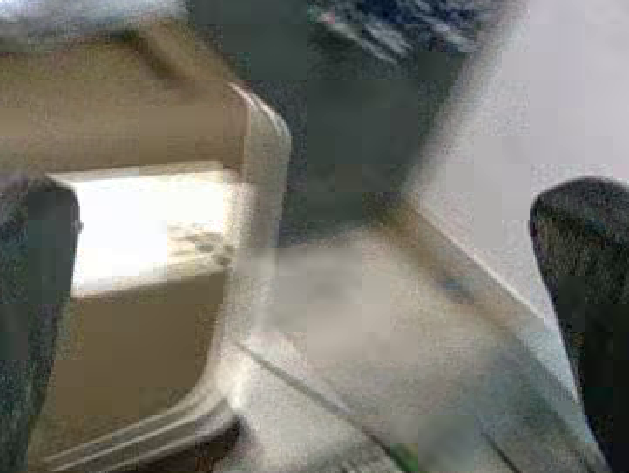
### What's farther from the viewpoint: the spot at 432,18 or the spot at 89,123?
The spot at 432,18 is further.

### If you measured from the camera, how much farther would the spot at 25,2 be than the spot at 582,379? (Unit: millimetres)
by 261 millimetres

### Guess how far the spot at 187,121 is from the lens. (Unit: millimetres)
Somewhere near 374 millimetres.

